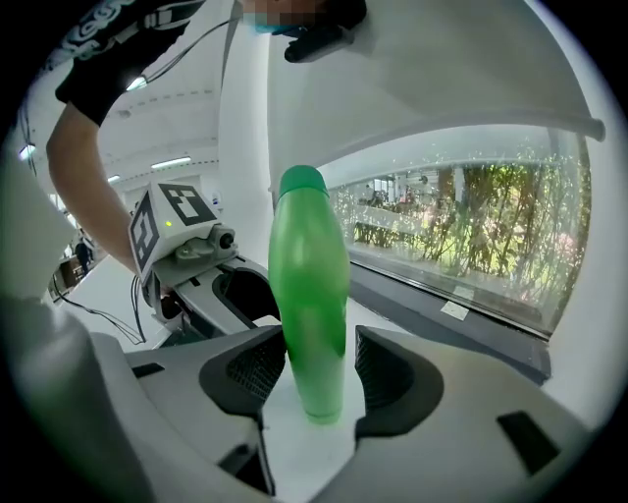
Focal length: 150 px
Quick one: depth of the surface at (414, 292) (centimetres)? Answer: 26.8
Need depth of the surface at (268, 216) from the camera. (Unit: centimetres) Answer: 63.4
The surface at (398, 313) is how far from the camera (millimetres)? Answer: 241
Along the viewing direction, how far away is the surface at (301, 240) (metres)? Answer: 0.073
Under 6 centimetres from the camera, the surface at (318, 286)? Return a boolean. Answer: false
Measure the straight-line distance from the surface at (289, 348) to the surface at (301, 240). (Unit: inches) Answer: 3.0
